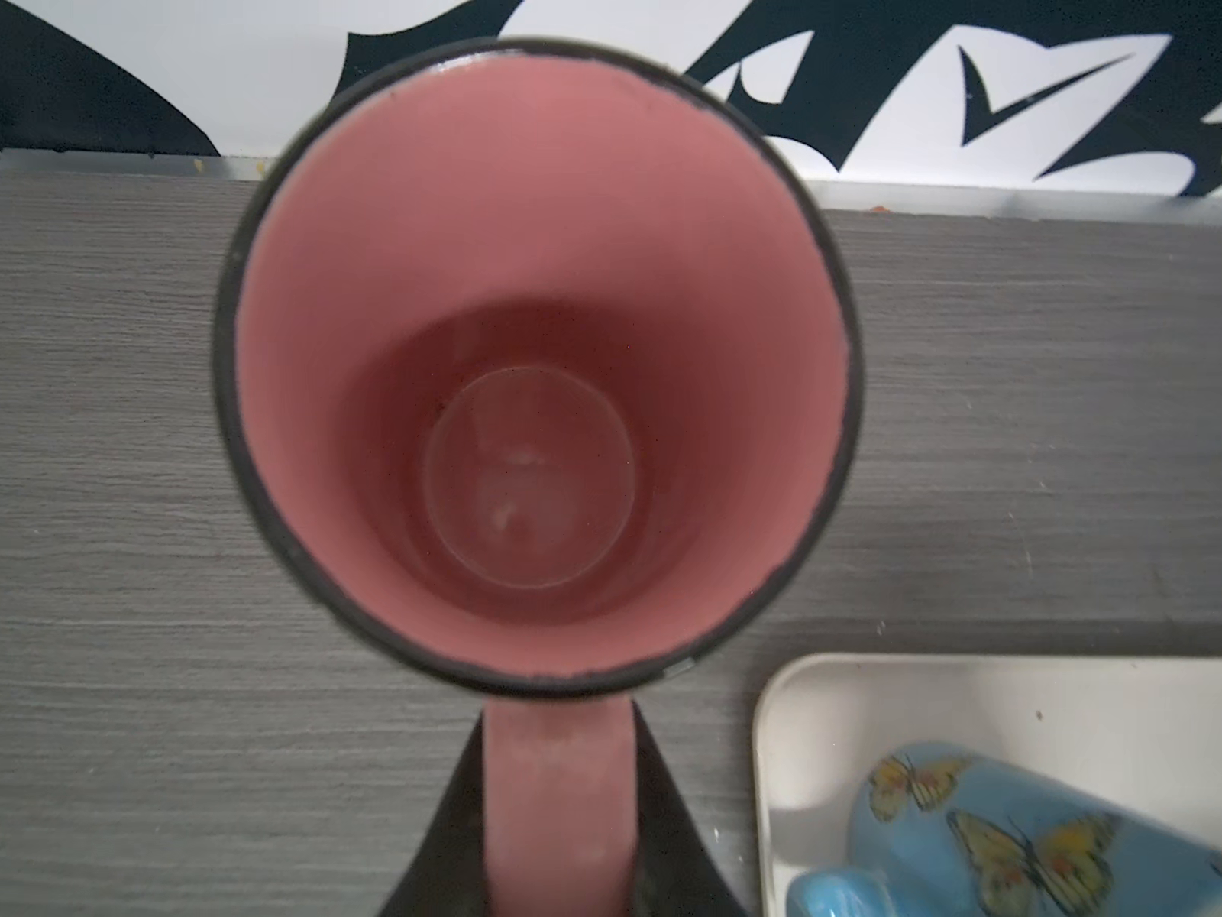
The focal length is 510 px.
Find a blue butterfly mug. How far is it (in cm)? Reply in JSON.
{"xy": [972, 838], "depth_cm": 16.6}
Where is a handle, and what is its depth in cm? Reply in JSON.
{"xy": [554, 746], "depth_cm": 6.3}
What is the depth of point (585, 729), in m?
0.063
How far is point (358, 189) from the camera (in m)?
0.069
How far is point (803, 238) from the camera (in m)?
0.064
